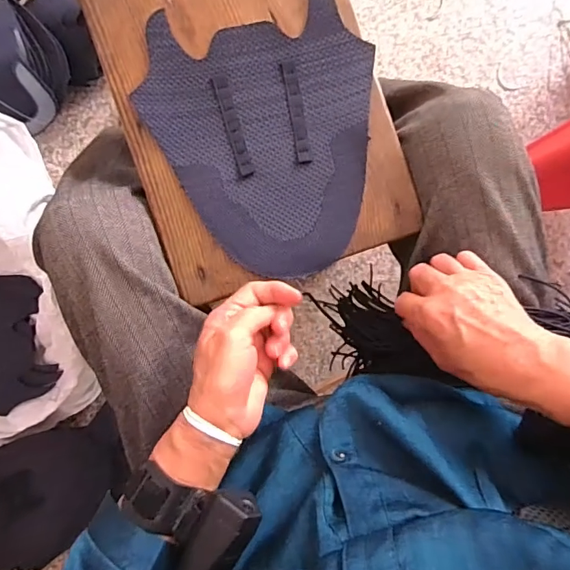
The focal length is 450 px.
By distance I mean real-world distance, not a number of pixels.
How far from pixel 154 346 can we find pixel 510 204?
1.055 ft

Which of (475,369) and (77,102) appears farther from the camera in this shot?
(77,102)

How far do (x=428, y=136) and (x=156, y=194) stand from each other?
0.801 feet

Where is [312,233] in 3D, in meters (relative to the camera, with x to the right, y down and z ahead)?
(0.025, -0.047, 0.405)

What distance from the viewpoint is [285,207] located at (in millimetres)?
404

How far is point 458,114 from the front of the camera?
37.3 centimetres

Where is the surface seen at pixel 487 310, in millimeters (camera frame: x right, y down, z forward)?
(149, 19, 327)

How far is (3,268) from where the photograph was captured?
0.65 meters

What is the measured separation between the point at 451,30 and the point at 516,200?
2.003 ft

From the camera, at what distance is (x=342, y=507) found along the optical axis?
0.30m

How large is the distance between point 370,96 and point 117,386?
337 millimetres

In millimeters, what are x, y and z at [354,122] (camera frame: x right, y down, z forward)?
(62, -145, 401)

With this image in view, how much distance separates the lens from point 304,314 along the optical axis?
81.7 cm

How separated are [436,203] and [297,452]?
0.24m

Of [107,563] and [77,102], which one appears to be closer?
[107,563]

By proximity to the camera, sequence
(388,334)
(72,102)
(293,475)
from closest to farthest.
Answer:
(293,475) → (388,334) → (72,102)

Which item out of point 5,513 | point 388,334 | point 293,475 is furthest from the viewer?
point 5,513

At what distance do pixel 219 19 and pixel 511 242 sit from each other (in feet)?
1.06

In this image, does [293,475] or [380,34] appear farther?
[380,34]

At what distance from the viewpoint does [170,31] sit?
403 mm

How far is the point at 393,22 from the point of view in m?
0.82

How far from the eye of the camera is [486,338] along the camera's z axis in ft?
1.05

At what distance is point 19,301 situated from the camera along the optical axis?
665mm
